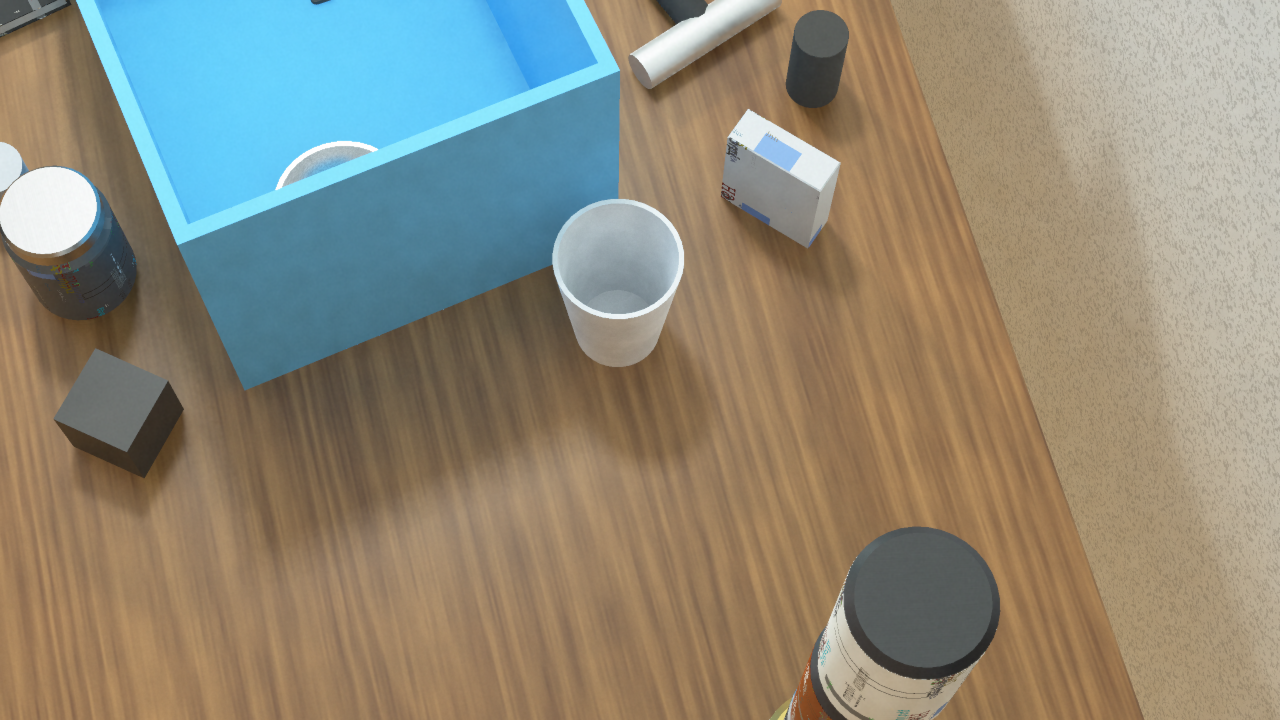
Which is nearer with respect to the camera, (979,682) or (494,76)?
(979,682)

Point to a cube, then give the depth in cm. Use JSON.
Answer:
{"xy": [119, 413], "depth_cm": 124.4}

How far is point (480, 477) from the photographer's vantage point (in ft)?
4.217

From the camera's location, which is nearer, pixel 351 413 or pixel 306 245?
pixel 306 245

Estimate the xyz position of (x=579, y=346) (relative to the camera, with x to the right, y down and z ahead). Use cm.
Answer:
(-3.9, -0.9, 131.9)

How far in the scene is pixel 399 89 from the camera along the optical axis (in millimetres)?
1382

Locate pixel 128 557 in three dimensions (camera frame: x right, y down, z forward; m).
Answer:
(-0.314, 0.121, 1.263)

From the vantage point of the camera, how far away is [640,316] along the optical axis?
1213 millimetres

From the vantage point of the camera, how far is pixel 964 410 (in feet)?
4.287

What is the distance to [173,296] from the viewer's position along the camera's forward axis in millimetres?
1327

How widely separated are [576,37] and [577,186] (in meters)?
0.111

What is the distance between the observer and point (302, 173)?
4.397ft

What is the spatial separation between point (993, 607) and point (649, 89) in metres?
0.617

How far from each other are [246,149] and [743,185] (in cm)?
33.1

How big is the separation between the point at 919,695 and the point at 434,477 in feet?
1.575

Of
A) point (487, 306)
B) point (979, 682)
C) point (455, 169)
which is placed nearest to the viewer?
point (455, 169)

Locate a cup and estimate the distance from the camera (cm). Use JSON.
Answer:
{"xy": [618, 278], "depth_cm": 131.6}

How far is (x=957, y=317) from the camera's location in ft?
4.364

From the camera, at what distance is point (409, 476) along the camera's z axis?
1.285 meters
